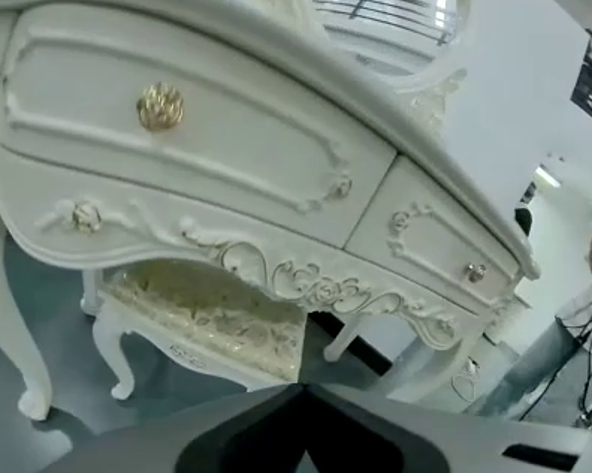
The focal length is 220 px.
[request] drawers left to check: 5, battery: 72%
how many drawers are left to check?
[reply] 5 drawers
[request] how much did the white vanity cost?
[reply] Can't tell the price from a photo.
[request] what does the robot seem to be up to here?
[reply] It looks like the gripper is in front of a dressing table, possibly about to open or close a drawer.
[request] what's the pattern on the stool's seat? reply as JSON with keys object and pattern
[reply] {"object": "stool seat", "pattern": "floral"}
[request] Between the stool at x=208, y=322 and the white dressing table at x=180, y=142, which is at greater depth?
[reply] The stool
